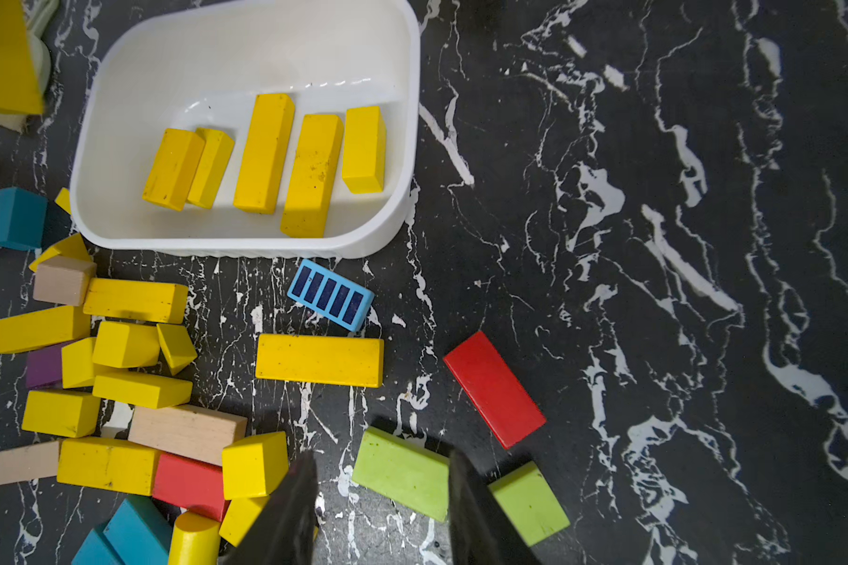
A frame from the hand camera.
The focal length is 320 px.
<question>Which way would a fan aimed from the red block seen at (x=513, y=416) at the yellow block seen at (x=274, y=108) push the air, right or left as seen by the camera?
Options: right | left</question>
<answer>left</answer>
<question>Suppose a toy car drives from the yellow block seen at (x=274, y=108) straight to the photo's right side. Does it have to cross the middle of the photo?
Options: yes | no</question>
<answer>yes</answer>
